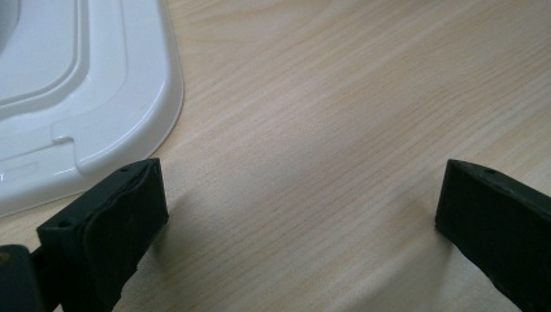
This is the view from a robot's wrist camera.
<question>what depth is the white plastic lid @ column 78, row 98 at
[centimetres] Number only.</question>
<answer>11.2</answer>
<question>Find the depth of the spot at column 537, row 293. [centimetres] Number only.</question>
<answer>6.0</answer>
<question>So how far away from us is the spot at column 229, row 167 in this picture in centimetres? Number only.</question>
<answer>10.7</answer>
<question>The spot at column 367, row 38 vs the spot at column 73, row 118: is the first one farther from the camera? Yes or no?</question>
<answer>Yes.</answer>
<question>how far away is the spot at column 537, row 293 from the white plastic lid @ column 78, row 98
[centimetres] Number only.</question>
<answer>15.3</answer>
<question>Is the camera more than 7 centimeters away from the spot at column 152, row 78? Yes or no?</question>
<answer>Yes.</answer>
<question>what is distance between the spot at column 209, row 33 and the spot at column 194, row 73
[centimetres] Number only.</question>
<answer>2.6</answer>
